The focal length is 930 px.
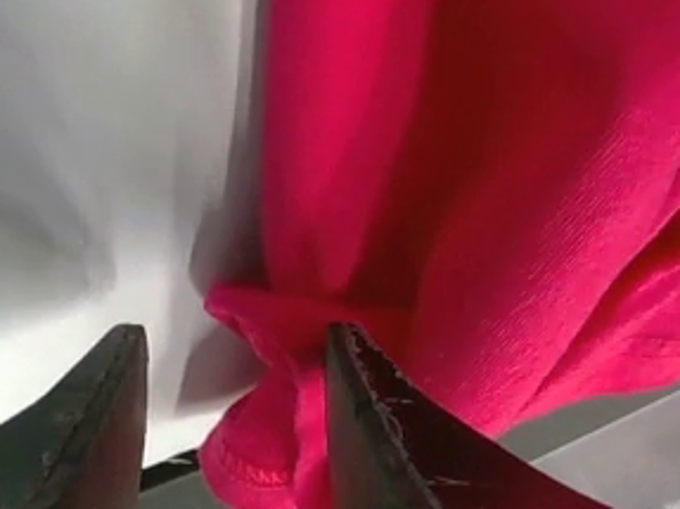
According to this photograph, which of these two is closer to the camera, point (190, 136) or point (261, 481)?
point (190, 136)

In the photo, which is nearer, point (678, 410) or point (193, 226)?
point (193, 226)

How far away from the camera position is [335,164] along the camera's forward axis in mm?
140

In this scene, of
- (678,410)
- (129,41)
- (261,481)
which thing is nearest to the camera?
(129,41)

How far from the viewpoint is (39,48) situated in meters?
0.105

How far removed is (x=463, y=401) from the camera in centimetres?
15.2

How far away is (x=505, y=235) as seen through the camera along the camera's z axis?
13.5 cm

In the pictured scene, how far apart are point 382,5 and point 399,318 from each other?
0.187 feet

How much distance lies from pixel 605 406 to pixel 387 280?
0.800 feet

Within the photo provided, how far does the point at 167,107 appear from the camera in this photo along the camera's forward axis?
12.5cm

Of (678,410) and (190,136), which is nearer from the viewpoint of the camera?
(190,136)

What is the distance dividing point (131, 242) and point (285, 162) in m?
0.028

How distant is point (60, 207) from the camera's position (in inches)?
5.07

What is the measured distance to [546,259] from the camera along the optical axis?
135 mm

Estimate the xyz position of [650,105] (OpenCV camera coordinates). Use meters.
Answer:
(0.039, -0.019, 0.121)

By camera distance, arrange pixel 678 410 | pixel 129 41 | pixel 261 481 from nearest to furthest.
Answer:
pixel 129 41
pixel 261 481
pixel 678 410

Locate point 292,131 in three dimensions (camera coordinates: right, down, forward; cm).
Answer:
(-0.7, -1.8, 13.4)

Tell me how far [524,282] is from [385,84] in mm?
35

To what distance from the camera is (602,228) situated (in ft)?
0.433

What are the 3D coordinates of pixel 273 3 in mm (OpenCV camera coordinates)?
(-9, -33, 120)

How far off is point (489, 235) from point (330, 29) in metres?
0.039

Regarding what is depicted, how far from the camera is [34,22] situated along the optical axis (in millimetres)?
102
